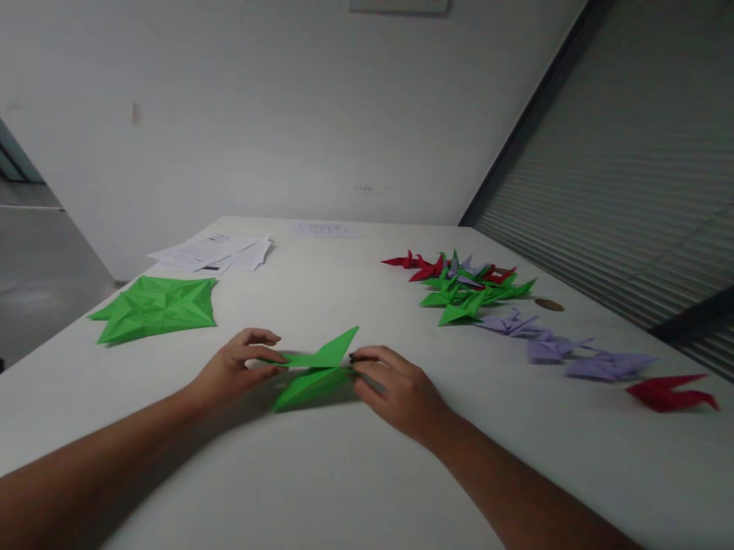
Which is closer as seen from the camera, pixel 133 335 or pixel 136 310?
pixel 133 335

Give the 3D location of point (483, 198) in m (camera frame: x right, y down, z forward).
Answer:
(0.478, -0.437, 1.206)

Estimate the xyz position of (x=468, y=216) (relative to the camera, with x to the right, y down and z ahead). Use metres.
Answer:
(0.437, -0.355, 1.253)

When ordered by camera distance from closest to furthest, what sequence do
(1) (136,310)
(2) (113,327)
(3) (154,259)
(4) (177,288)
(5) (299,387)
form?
(5) (299,387) → (2) (113,327) → (1) (136,310) → (4) (177,288) → (3) (154,259)

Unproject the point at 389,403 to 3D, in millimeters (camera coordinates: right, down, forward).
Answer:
(22, 190, 284)

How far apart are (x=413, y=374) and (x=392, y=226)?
919 mm

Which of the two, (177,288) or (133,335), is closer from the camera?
(133,335)

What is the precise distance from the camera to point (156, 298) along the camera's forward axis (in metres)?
0.428

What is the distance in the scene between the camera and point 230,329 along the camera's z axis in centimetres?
42.1

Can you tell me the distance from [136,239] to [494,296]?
4.786 ft

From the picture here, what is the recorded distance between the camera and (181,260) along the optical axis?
23.30 inches

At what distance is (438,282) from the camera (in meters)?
0.675

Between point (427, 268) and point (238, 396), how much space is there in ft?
1.946

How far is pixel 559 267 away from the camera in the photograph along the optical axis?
914 millimetres

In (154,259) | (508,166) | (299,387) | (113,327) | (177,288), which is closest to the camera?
(299,387)

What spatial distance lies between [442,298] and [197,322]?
534 millimetres

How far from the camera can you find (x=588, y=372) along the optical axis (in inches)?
19.95

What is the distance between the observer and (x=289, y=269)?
640 millimetres

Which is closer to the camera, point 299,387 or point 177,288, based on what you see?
point 299,387

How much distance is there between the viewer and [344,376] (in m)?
0.329

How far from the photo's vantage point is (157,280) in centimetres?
48.6

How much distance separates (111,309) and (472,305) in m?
0.738

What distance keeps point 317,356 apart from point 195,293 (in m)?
0.353
